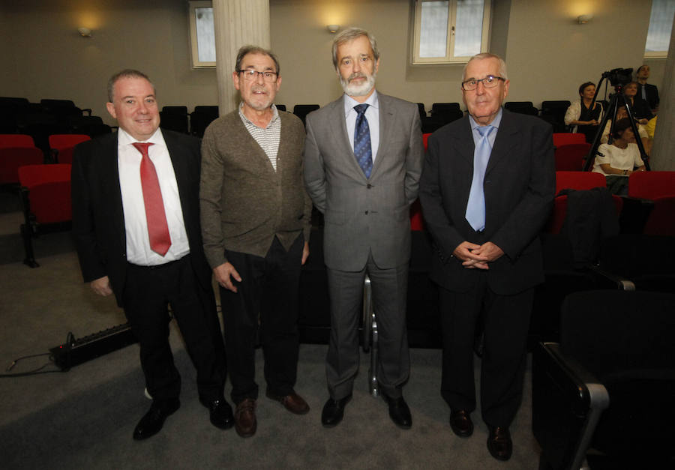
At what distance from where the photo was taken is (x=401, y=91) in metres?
9.15

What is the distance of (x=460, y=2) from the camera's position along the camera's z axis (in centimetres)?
881

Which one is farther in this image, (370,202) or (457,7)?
(457,7)

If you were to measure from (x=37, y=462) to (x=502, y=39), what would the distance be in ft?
32.8

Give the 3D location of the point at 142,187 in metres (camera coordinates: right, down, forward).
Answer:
(-0.83, -0.20, 1.66)

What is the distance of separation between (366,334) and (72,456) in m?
1.53

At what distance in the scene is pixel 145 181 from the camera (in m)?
1.66

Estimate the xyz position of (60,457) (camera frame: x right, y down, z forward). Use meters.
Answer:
(-1.27, 1.02, 1.79)

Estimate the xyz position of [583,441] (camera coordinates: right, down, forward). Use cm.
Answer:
(69, 58, 110)

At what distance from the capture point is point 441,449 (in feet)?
5.99

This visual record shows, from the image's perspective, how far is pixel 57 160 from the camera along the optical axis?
16.9 feet

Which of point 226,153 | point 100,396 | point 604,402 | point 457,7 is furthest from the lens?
point 457,7

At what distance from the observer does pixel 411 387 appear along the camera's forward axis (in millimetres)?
2266

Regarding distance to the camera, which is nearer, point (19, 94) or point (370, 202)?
point (370, 202)

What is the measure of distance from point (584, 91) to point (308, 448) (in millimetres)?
6587

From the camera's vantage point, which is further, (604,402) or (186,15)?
(186,15)

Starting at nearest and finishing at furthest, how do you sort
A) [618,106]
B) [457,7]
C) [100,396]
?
[100,396], [618,106], [457,7]

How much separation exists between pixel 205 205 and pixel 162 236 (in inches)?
8.9

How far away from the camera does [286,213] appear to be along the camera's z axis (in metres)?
1.76

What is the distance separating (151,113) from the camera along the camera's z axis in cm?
166

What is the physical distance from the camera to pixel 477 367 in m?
2.46

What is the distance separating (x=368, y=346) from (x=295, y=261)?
946 millimetres

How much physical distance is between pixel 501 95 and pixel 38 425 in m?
2.62
